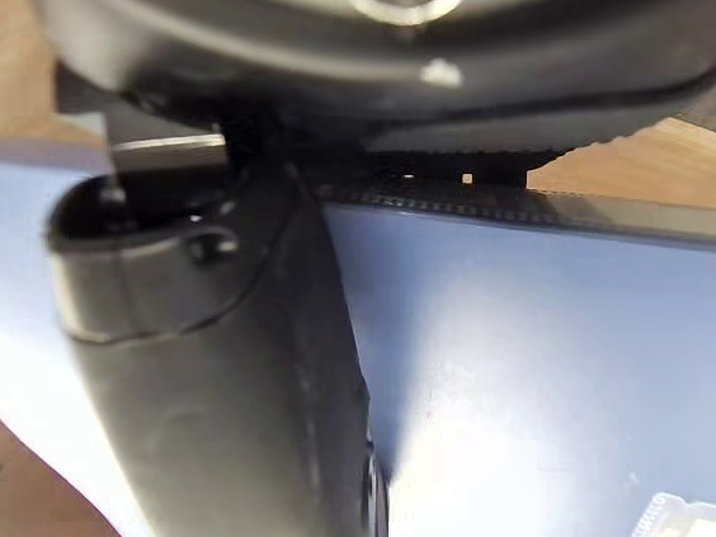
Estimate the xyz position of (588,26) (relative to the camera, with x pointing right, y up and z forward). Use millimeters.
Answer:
(27, 28, 42)

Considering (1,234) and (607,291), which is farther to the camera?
(1,234)

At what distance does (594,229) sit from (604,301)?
1.5 centimetres

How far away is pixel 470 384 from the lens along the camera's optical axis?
0.276 ft

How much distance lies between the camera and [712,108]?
564 millimetres

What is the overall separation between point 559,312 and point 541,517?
6.0 centimetres

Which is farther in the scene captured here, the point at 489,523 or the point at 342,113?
the point at 489,523

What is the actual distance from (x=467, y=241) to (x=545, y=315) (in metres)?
0.022

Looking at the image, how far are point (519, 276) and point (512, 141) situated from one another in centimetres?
2.6

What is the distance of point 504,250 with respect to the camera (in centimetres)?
7.1

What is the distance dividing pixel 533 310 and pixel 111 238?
70 mm

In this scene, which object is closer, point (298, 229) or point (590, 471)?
point (298, 229)

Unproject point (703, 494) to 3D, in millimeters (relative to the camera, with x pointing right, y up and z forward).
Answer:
(79, -52, 82)

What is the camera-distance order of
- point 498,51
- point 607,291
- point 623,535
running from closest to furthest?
point 498,51
point 607,291
point 623,535

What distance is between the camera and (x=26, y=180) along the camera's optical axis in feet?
0.283

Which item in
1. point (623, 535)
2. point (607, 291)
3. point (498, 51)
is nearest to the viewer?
point (498, 51)

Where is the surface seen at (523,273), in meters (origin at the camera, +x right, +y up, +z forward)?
(0.032, -0.001, 0.072)

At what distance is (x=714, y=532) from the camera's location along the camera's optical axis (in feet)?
0.282

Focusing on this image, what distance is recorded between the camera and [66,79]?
0.175 ft

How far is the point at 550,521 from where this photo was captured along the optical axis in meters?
0.096

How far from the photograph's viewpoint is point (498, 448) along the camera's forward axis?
90mm

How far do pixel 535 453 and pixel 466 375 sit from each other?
0.027m

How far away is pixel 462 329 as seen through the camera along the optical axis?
0.258 ft
